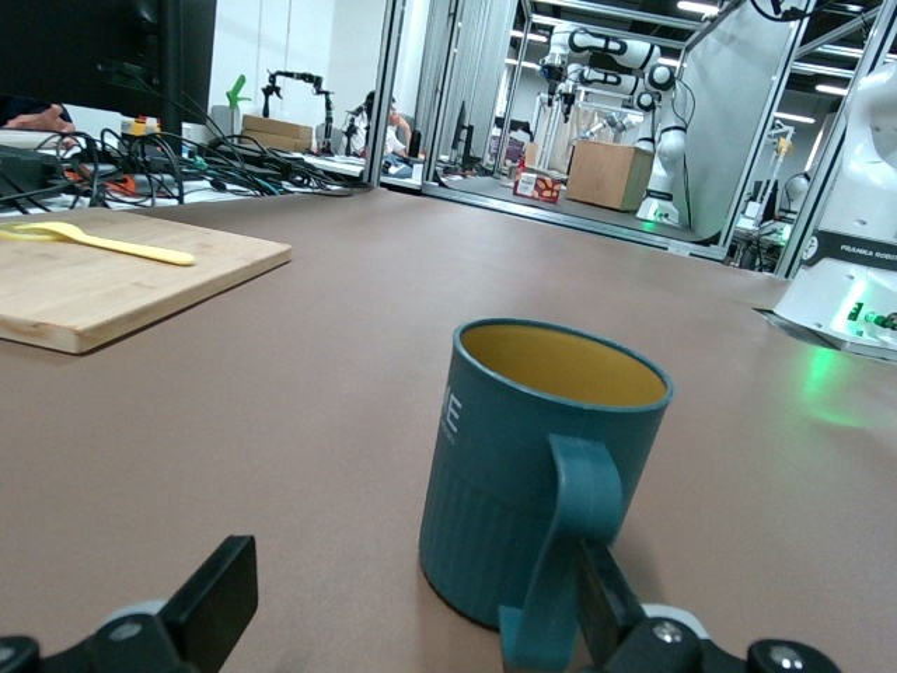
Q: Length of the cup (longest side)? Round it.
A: The overall length of the cup works out to 11 centimetres.
